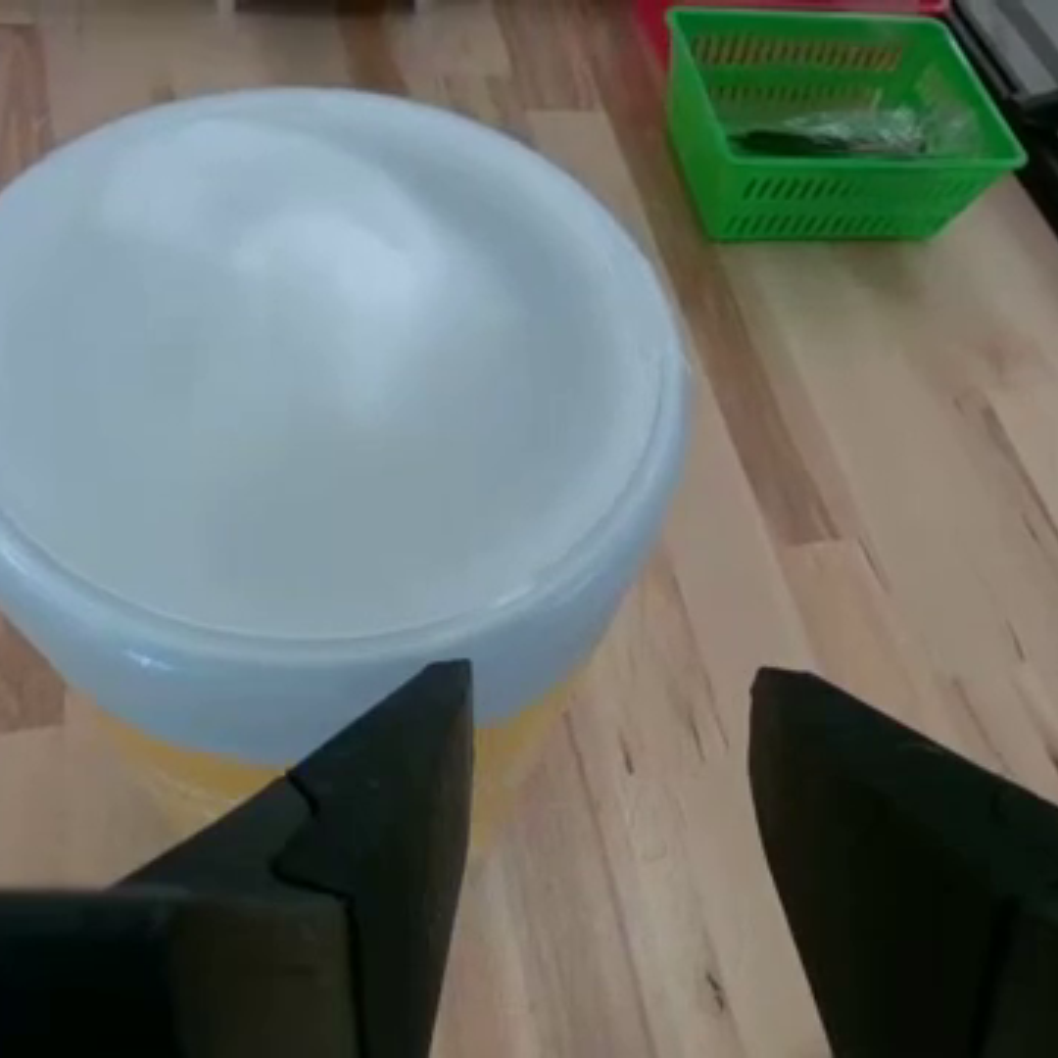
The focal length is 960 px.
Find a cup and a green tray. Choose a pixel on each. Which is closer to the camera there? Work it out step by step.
Cup: at (301, 371), depth ≈ 12.9 cm
Green tray: at (765, 63), depth ≈ 49.7 cm
Comparison: 12.9 < 49.7
Closer to the camera: cup
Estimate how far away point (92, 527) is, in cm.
11.2
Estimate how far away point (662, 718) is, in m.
0.337
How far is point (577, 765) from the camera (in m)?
0.324
